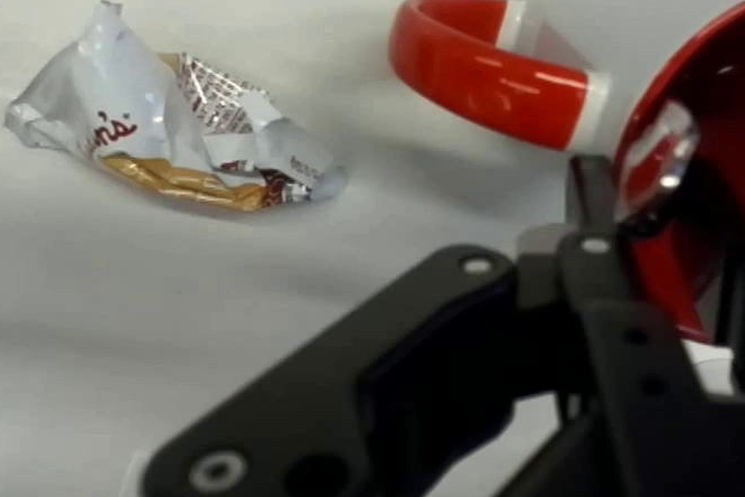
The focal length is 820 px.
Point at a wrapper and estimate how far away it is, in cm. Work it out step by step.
Location: (144, 111)
Opposite edges: (49, 61), (288, 202)
Apparent size = sqrt((288 - 49)**2 + (202 - 61)**2) = 277 px
Real size ~ 7.3 cm
Depth = focal length * real size / apparent size = 820 * 7.3 / 277 = 21.6 cm
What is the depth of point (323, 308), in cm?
29.5
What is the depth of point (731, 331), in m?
0.132
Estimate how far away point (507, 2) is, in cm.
24.0
